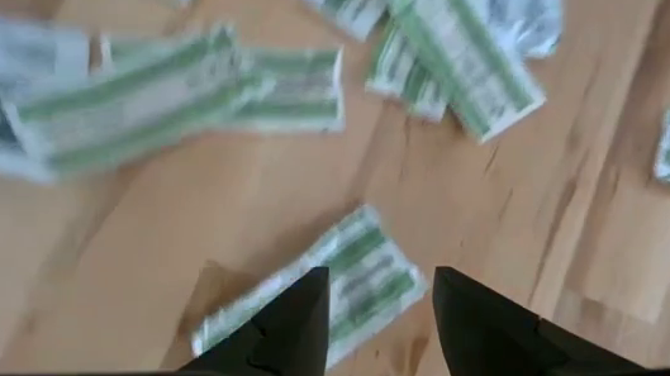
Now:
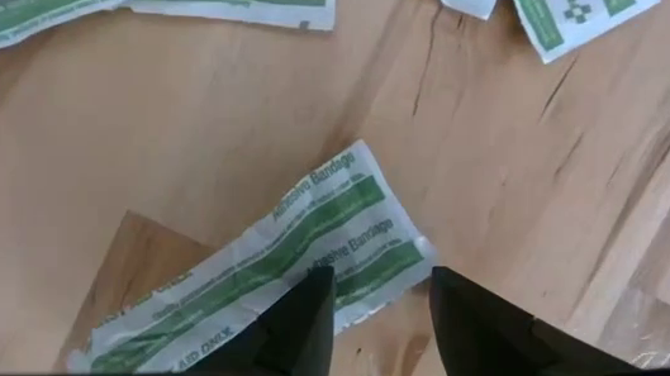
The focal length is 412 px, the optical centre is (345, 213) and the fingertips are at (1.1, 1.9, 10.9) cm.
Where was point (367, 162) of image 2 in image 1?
[373, 217]
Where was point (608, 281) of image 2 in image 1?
[549, 285]
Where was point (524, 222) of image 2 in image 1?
[483, 249]
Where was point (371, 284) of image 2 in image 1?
[383, 303]
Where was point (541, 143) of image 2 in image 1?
[486, 195]
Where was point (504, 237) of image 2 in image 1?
[471, 261]
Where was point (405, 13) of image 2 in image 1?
[387, 121]
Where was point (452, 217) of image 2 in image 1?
[433, 250]
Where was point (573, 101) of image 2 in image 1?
[503, 168]
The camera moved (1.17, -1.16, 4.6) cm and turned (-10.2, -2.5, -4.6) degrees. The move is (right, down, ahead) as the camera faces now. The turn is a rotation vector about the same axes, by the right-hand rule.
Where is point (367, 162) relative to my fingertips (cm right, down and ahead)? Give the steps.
Same point in image 1: (373, 217)
Lens distortion: small
Without the rotation = (373, 217) rotated by (10.2, 2.5, 4.6) degrees = (394, 146)
Parallax in x = 394 - 367 = 27 px
Pixels from centre = 394 - 345 = 49 px
Depth = (focal length * move right - pixels from centre * move ahead) / parallax = (412 * 1.17 - 49 * 4.6) / 27 = (482.04 - 225.4) / 27 = 256.64 / 27 = 9.5 cm
Right of the camera = (x - centre x) * depth / focal length = (367 - 345) * 9.5 / 412 = 0.5 cm
Down from the camera = (y - centre y) * depth / focal length = (162 - 213) * 9.5 / 412 = -1.2 cm
Offset = (right, down, depth) - fingertips = (0.5, -1.2, 9.5) - (1.1, 1.9, 10.9) = (-0.6, -3.1, -1.4) cm
If I closed now, would that point be between the fingertips? no
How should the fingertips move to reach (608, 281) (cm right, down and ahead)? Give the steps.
Same point in image 1: (549, 285)
Lens distortion: small
Without the rotation = (549, 285) rotated by (10.2, 2.5, 4.6) degrees = (564, 229)
Parallax in y = 229 - 281 = -52 px
Pixels from centre = 229 - 213 = 16 px
Depth = (focal length * move down - pixels from centre * move ahead) / parallax = (412 * (-1.16) - 16 * 4.6) / (-52) = (-477.92 - 73.6) / (-52) = -551.52 / (-52) = 10.6 cm
Right of the camera = (x - centre x) * depth / focal length = (608 - 345) * 10.6 / 412 = 6.8 cm
Down from the camera = (y - centre y) * depth / focal length = (281 - 213) * 10.6 / 412 = 1.7 cm
Offset = (right, down, depth) - fingertips = (6.8, 1.7, 10.6) - (1.1, 1.9, 10.9) = (5.7, -0.2, -0.3) cm
If I closed now, would that point be between the fingertips? no
